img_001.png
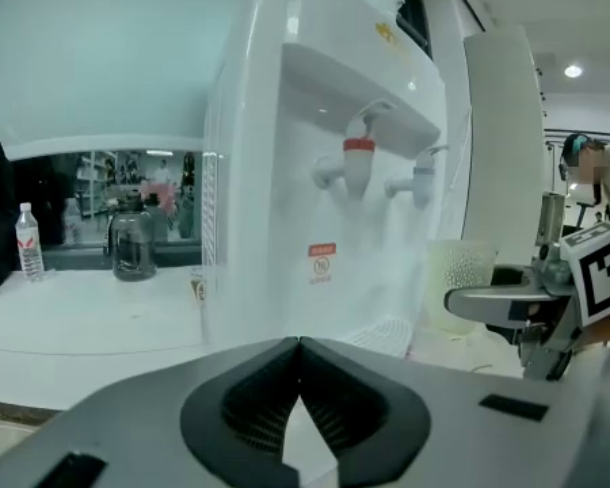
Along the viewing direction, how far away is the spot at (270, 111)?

The spot at (270, 111) sits about 12.2 cm away.

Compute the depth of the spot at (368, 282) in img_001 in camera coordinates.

It's about 25.7 cm away.

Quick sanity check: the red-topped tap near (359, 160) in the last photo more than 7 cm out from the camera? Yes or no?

yes

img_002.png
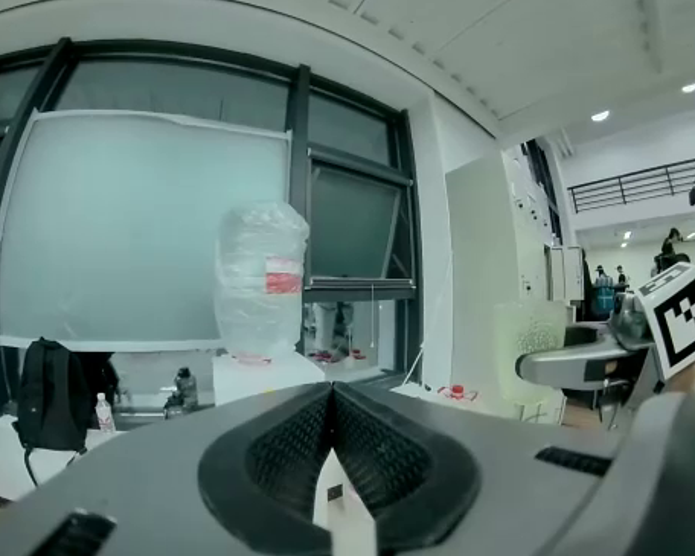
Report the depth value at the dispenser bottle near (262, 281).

The camera is 57.5 cm from the dispenser bottle near (262, 281).

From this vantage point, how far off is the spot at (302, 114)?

Looks like 121.9 cm.

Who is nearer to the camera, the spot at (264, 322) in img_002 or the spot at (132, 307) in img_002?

It's the spot at (264, 322) in img_002.

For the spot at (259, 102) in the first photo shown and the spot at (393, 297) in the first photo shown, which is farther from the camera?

The spot at (393, 297) in the first photo shown is the more distant one.

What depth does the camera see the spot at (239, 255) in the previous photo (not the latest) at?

Its depth is about 13.4 cm.

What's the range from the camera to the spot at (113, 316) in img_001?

I'd estimate 32.0 cm.

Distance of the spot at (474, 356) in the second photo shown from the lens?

The camera is 129.0 cm from the spot at (474, 356) in the second photo shown.

